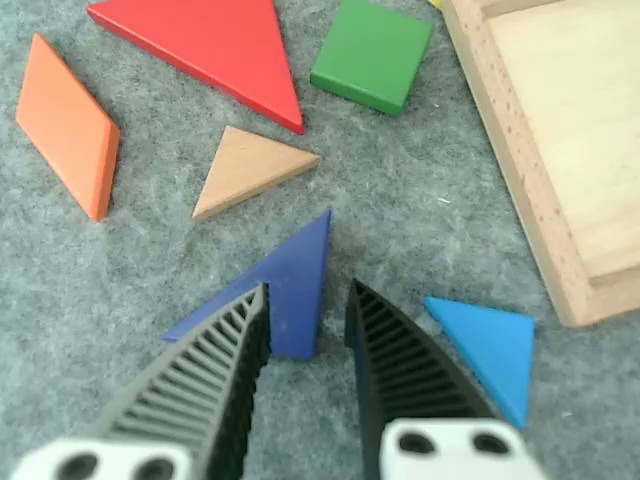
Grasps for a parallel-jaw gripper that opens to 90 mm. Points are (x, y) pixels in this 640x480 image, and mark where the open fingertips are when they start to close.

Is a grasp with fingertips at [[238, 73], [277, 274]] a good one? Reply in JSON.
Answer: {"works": false, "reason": "blocked"}

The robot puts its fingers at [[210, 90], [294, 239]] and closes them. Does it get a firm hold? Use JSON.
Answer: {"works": false, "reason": "blocked"}

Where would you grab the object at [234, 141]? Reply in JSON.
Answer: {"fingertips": [[165, 195], [339, 147]]}

